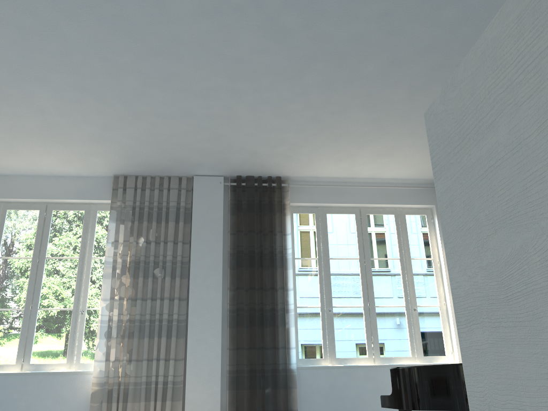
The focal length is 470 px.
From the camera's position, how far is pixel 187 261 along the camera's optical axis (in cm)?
565

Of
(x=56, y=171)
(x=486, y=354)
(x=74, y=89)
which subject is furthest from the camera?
(x=56, y=171)

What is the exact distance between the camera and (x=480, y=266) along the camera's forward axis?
458 mm

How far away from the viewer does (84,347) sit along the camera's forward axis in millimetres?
5334

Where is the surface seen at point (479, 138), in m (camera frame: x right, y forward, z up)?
(0.20, 0.46, 0.07)

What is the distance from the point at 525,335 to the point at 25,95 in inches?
187

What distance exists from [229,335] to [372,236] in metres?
2.22

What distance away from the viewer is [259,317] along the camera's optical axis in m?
5.43

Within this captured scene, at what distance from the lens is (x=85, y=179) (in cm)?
592

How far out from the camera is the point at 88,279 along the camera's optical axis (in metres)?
5.59

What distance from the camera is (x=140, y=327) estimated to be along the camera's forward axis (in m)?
5.31

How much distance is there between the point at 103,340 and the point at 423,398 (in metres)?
3.49

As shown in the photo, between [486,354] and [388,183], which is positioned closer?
[486,354]

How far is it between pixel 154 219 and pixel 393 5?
3.64m

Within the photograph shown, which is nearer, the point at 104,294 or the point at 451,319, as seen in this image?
the point at 104,294

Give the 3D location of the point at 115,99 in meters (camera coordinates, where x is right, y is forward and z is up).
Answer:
(-1.47, 4.39, 1.03)

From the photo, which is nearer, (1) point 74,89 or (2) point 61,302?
(1) point 74,89

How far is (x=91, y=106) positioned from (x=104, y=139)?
65 centimetres

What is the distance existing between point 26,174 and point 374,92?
4276 mm

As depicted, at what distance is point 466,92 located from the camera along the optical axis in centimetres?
49

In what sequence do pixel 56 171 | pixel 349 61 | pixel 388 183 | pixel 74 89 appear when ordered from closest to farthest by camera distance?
pixel 349 61, pixel 74 89, pixel 56 171, pixel 388 183

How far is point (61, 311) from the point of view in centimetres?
544

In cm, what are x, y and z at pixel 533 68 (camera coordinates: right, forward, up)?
(21, 38, 12)
